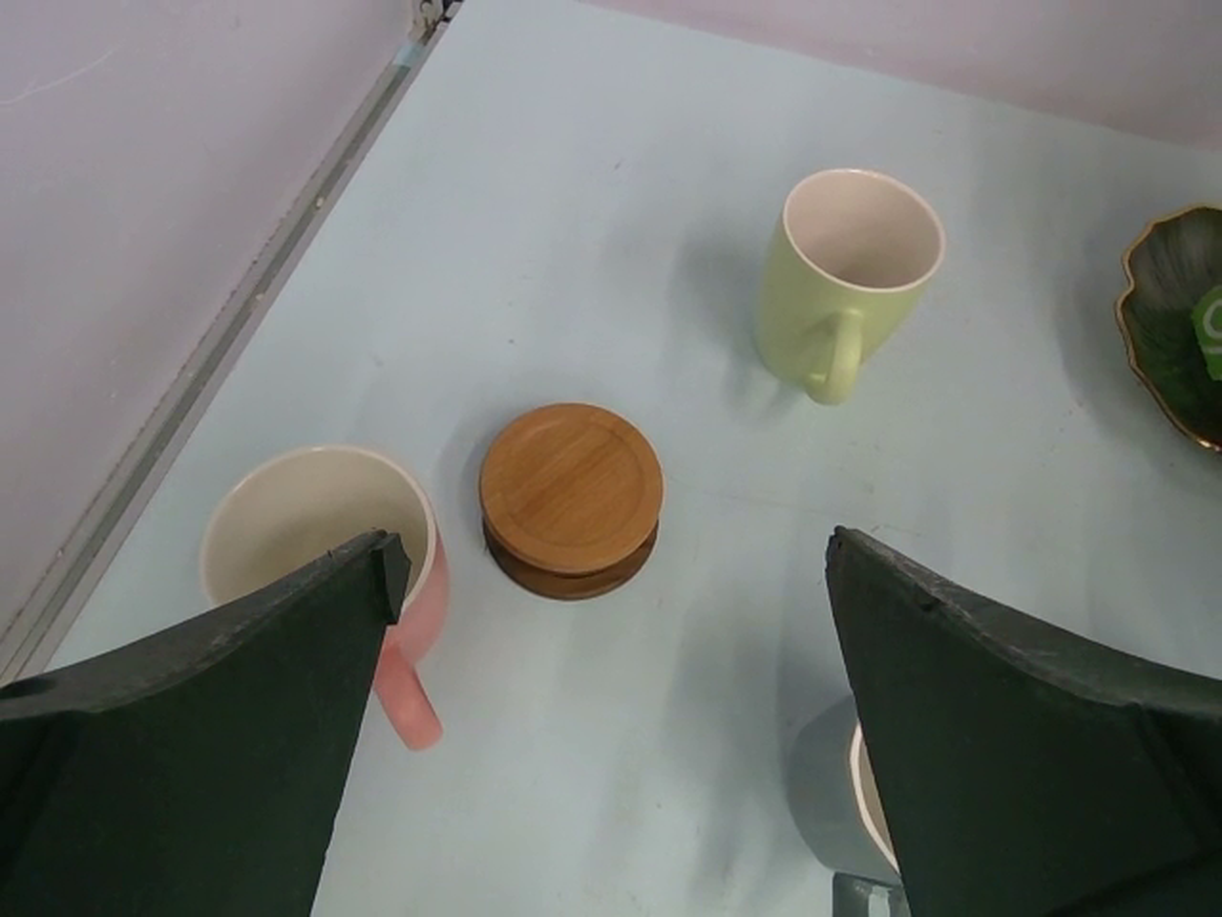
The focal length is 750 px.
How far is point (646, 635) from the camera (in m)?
0.366
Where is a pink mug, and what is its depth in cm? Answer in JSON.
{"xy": [312, 497], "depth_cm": 30.0}
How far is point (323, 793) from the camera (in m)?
0.116
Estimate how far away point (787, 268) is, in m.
0.368
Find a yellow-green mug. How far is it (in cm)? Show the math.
Pixel: (860, 239)
Endpoints: (771, 370), (896, 182)
Size in the image = sqrt((896 - 771)**2 + (370 - 182)**2) = 226 px
True size ~ 11.6 cm
Depth = focal length * true size / size in the image = 750 * 11.6 / 226 = 38.5 cm
